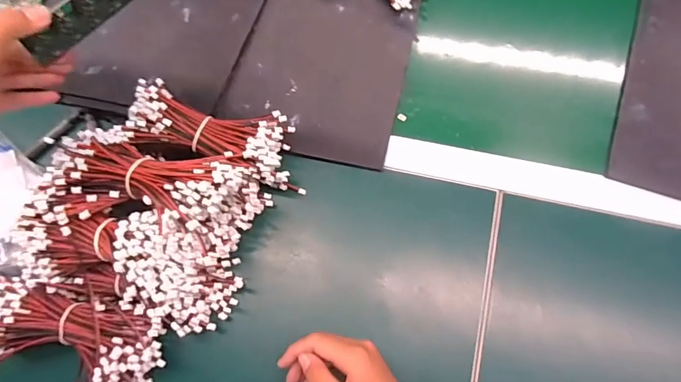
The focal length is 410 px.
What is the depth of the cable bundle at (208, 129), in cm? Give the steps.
Opposite edges: (133, 103), (288, 148)
Real span ≈ 17.2 cm
Span in pixels = √((288 - 133)² + (148 - 103)²) = 161 px
Distance from the camera = focal length · real span / span in pixels = 410 · 17.2 / 161 = 43.8 cm
